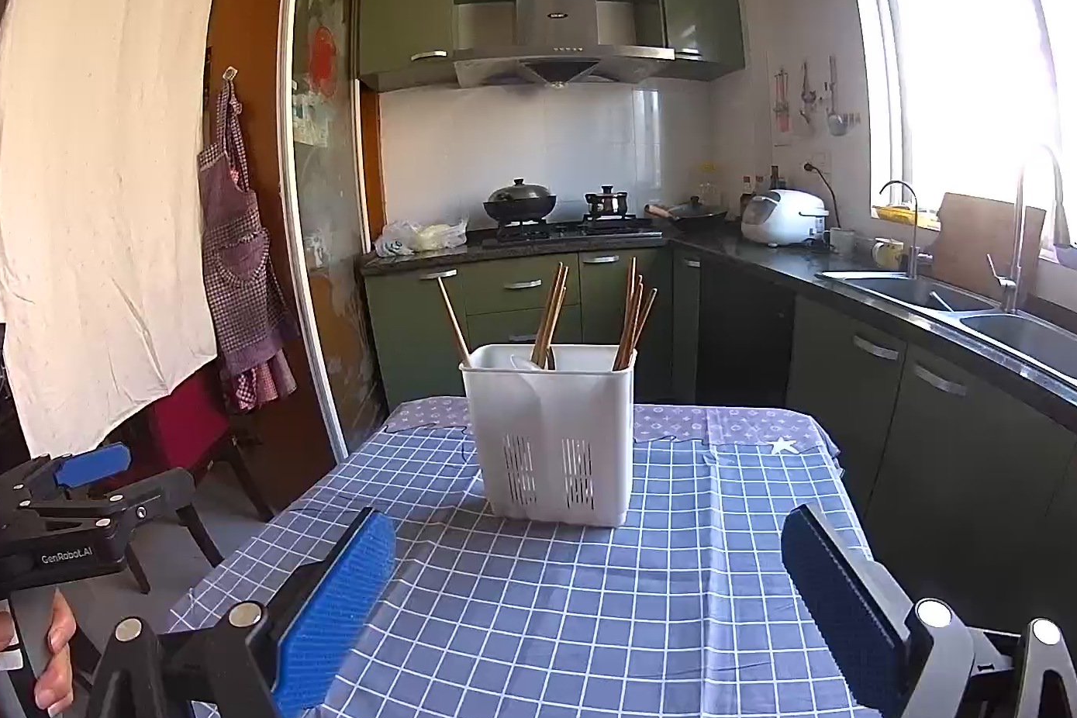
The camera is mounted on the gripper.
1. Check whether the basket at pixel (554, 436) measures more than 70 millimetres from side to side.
yes
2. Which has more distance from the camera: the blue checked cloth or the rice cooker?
the rice cooker
